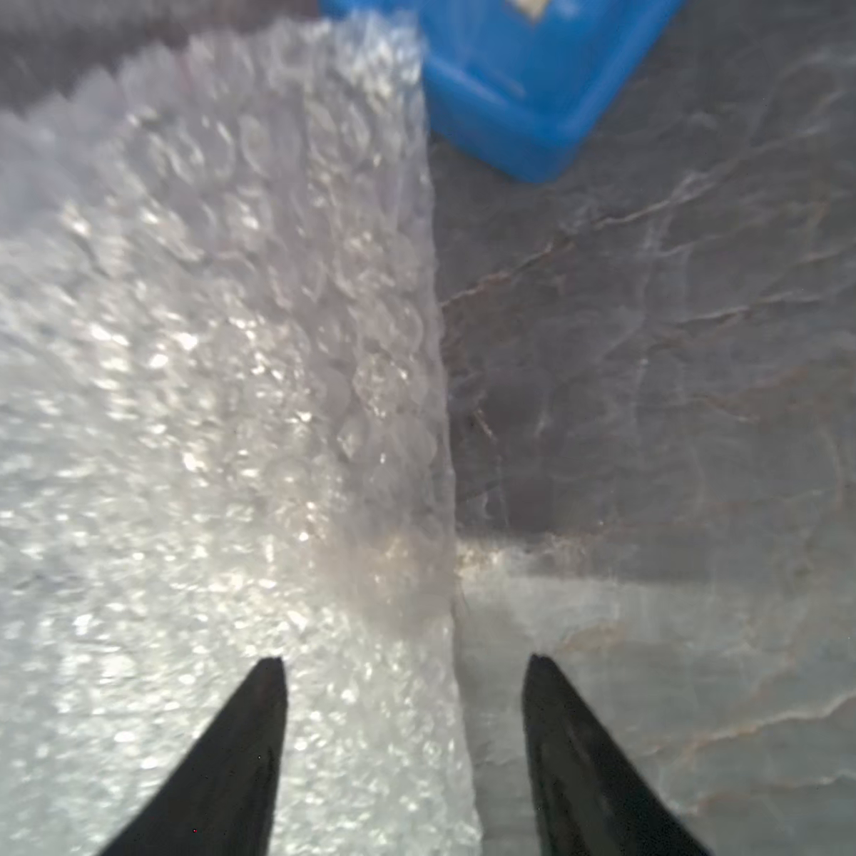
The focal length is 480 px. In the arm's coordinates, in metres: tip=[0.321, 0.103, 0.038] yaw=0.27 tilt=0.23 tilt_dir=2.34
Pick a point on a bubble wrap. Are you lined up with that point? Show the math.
Bubble wrap: pixel (80, 461)
Going straight down, the gripper lands at: (415, 600)
Offset right in the picture ≈ -0.085 m
Offset up in the picture ≈ 0.032 m
Picture right, in the arm's axes = (cos(yaw), sin(yaw)) = (cos(0.27), sin(0.27)) = (0.964, 0.267)
Picture up, in the arm's axes = (-sin(yaw), cos(yaw)) = (-0.267, 0.964)
Move = offset right × picture right + offset up × picture up = -0.085 × (0.964, 0.267) + 0.032 × (-0.267, 0.964) = (-0.090, 0.008) m
New position = tip + move = (0.321, 0.103) + (-0.090, 0.008) = (0.231, 0.111) m
Distance to move = √((-0.090)² + 0.008²) = 0.090 m
Lined up (within 0.02 m)? 0.090 ≥ 0.02, so no
